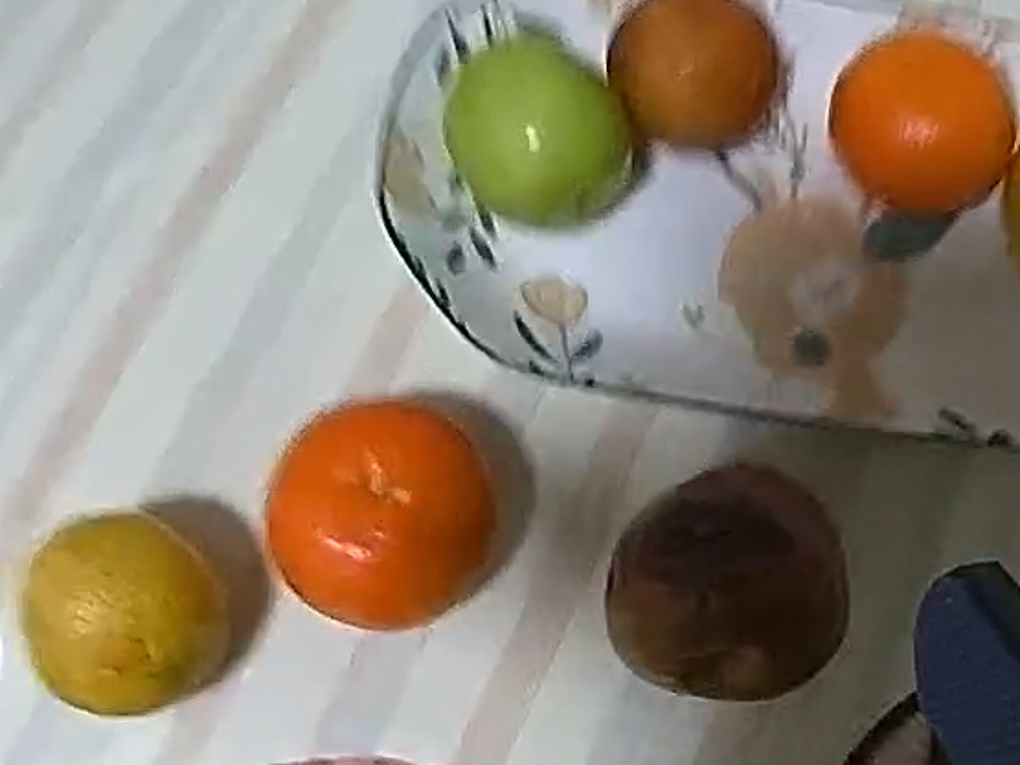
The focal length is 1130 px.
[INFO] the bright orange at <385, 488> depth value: 28.8 cm
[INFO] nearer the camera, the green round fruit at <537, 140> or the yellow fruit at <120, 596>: The yellow fruit
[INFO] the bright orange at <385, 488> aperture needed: 6.2 cm
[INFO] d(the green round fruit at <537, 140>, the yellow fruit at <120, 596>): 17.2 cm
